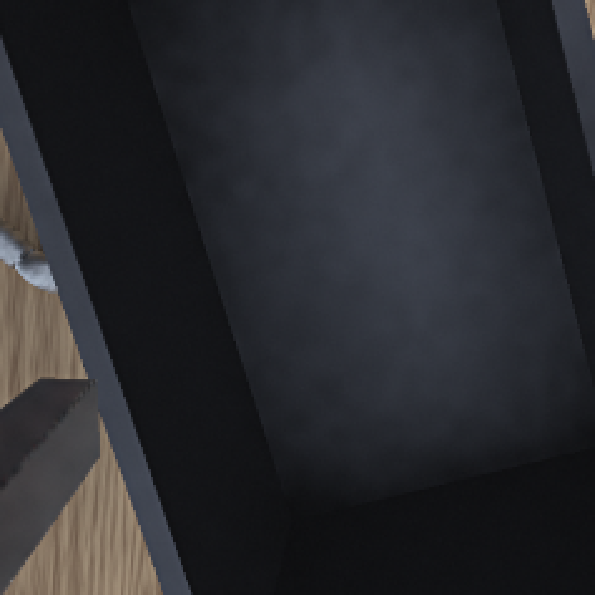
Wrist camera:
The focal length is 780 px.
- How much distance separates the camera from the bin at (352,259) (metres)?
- 0.214m.
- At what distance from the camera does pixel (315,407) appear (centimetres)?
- 22.9cm.
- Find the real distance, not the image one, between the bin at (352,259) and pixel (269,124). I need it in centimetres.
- 4.3cm.
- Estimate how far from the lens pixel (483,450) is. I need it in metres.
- 0.226m.
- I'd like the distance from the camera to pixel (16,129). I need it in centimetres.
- 14.2cm.
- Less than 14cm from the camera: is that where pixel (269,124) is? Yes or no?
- No.
